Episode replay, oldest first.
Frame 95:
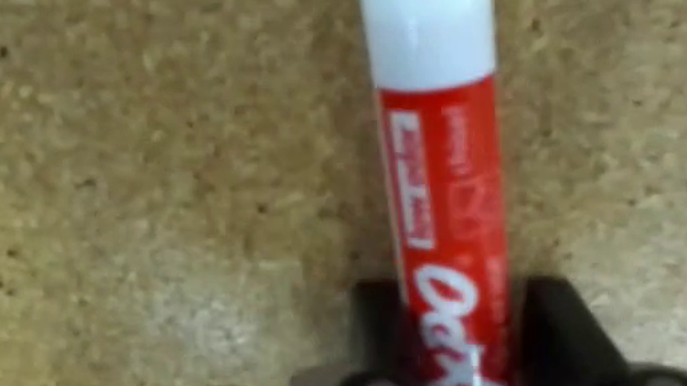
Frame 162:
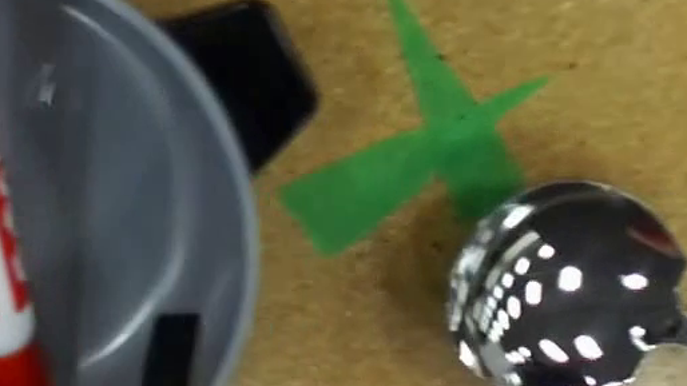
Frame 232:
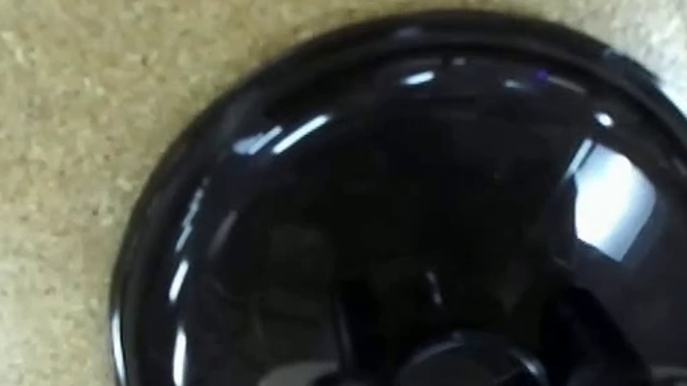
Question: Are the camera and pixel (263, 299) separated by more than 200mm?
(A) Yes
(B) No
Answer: (B)

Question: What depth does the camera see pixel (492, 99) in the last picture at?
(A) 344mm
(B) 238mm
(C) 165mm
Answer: (C)

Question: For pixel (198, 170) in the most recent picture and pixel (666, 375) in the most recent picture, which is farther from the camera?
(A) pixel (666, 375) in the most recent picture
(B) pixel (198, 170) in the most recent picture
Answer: (B)

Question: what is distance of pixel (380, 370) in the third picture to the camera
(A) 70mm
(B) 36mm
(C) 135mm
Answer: (C)

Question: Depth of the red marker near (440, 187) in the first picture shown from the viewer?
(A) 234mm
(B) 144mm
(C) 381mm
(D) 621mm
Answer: (B)

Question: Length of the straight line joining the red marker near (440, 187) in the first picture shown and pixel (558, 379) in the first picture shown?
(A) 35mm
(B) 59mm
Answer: (A)

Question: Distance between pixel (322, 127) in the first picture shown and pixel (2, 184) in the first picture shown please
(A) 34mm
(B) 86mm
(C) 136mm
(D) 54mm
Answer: (D)

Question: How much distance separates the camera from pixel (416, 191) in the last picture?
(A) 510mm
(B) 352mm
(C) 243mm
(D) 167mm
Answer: (D)

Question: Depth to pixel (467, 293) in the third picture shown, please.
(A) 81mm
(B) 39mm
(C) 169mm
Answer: (C)

